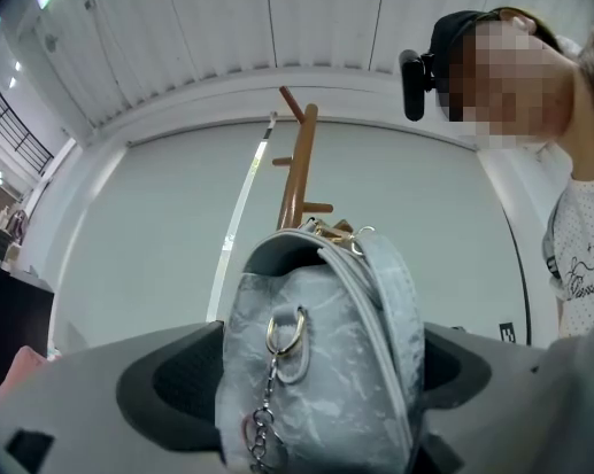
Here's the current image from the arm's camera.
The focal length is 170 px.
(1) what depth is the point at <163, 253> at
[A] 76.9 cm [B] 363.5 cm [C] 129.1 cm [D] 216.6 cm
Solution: A
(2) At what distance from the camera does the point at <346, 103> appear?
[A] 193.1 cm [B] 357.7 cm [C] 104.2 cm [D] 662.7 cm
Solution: C
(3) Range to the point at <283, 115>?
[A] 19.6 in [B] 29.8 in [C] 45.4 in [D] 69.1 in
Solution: C
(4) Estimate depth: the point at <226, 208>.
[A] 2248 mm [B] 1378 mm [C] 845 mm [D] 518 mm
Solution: C
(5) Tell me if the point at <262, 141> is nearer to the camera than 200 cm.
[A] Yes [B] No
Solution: A
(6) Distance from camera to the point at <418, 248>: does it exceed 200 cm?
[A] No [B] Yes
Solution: A
